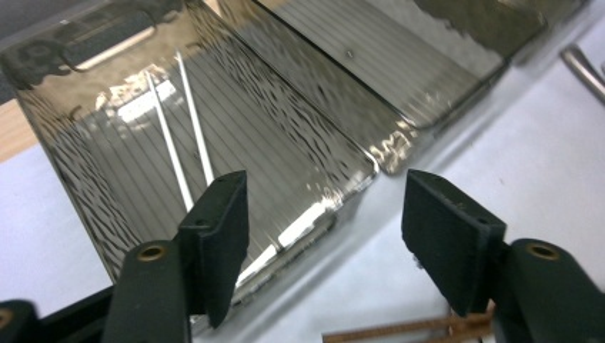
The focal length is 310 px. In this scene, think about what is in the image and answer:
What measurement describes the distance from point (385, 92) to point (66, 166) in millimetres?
268

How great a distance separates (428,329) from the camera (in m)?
0.208

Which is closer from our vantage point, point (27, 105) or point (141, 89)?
point (27, 105)

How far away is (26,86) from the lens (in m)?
0.247

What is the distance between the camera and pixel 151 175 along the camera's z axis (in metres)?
0.267

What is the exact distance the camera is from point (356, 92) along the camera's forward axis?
22.5cm

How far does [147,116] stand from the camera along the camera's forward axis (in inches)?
11.60

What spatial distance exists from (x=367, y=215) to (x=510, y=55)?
156mm

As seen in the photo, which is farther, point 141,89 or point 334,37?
point 334,37

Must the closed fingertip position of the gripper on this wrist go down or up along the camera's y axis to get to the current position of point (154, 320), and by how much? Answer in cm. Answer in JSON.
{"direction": "down", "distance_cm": 1.7}

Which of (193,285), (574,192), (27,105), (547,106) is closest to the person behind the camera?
(193,285)

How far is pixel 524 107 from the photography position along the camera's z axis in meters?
0.295

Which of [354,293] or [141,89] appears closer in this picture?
[354,293]

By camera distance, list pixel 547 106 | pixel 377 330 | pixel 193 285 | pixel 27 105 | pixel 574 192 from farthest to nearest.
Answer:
pixel 547 106
pixel 574 192
pixel 27 105
pixel 377 330
pixel 193 285

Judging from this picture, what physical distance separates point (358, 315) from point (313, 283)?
38 mm

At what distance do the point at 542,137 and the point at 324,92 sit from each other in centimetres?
20.5

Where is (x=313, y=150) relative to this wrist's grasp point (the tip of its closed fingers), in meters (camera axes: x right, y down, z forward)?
(0.000, -0.025, 0.140)

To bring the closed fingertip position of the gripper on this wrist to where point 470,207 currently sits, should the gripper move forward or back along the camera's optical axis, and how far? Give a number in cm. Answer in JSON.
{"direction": "back", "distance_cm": 3.9}

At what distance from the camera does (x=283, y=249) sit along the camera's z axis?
165mm

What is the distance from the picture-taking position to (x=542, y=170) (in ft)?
0.873

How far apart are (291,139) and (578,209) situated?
0.799 ft

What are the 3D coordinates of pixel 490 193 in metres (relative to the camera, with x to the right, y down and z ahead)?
(0.158, 0.018, 0.258)

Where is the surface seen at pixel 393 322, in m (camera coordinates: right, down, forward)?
(0.064, 0.105, 0.217)

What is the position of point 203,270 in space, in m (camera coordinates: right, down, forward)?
(-0.022, 0.022, 0.070)

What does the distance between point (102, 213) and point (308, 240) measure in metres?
0.137

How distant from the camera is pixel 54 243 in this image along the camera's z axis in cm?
24.6

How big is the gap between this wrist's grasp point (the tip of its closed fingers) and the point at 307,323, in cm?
14.3
